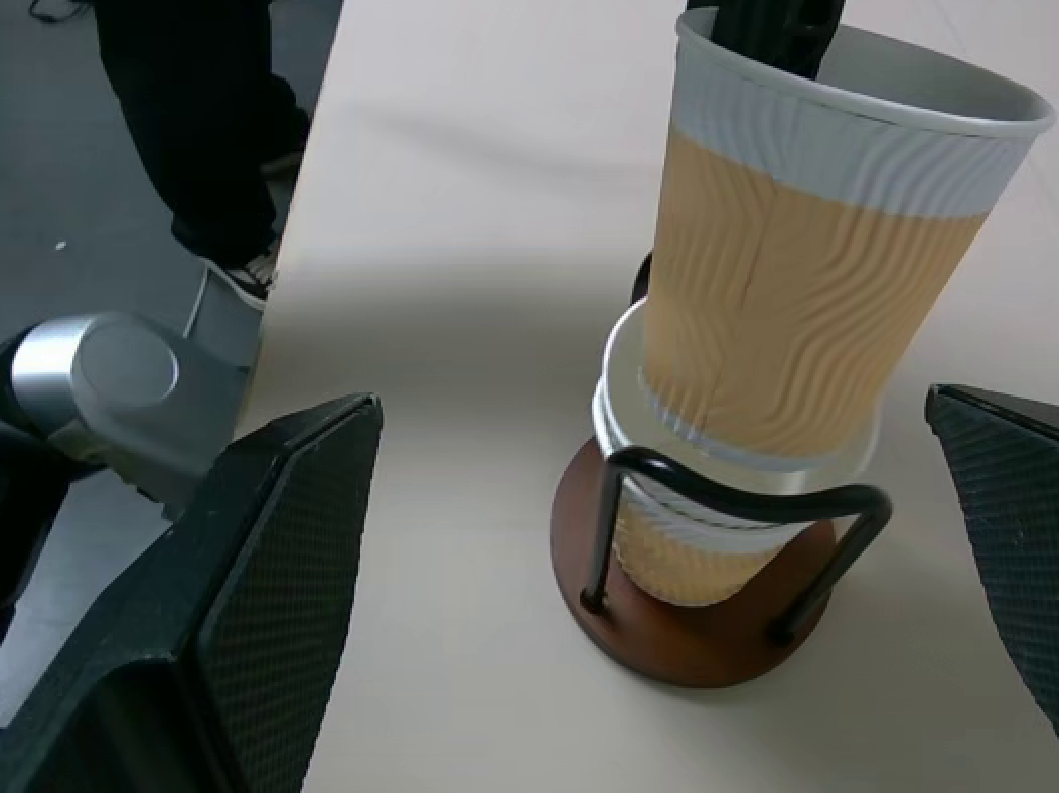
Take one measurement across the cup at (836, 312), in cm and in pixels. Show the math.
Real size ≈ 10.3 cm
Edge pixels: (818, 465), (870, 33)
Size in the image = √((870 - 818)² + (465 - 33)²) = 435 px
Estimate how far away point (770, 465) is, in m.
0.193
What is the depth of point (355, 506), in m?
0.091
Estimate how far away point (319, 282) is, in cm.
37.9
